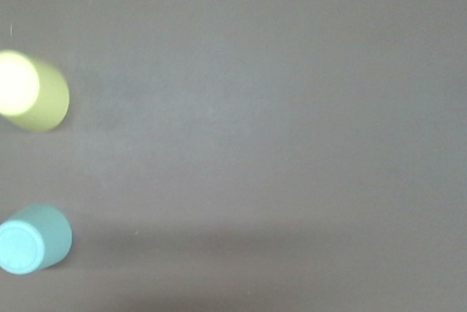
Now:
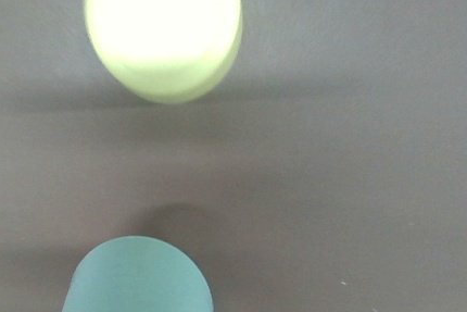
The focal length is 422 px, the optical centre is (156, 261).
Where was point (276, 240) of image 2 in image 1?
[96, 207]
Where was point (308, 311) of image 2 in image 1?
[119, 251]
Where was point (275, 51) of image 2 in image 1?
[85, 109]
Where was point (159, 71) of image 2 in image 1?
[7, 106]
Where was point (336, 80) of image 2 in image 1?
[115, 123]
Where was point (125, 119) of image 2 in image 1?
[14, 139]
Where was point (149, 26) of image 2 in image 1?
[2, 89]
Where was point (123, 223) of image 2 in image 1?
[13, 196]
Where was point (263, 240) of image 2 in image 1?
[89, 207]
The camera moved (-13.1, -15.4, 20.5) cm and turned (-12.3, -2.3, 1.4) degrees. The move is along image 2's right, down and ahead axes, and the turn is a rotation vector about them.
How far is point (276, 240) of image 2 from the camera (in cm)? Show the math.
In image 1: (96, 207)
Lens distortion: small
With the camera's turn undone = (96, 207) rotated by (12.3, 2.3, -1.4) degrees = (108, 113)
Shift in x = 108 - 276 = -168 px
Pixels from centre = 108 - 156 = -48 px
Depth = (focal length * move right - pixels from centre * move ahead) / shift = (422 * (-13.1) - (-48) * 20.5) / (-168) = (-5528.2 - (-984)) / (-168) = -4544.2 / (-168) = 27.0 cm
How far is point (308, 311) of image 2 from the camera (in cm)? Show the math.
In image 1: (119, 251)
Lens distortion: small
With the camera's turn undone = (119, 251) rotated by (12.3, 2.3, -1.4) degrees = (134, 159)
Shift in x = 134 - 308 = -174 px
Pixels from centre = 134 - 156 = -22 px
Depth = (focal length * move right - pixels from centre * move ahead) / shift = (422 * (-13.1) - (-22) * 20.5) / (-174) = (-5528.2 - (-451)) / (-174) = -5077.2 / (-174) = 29.2 cm
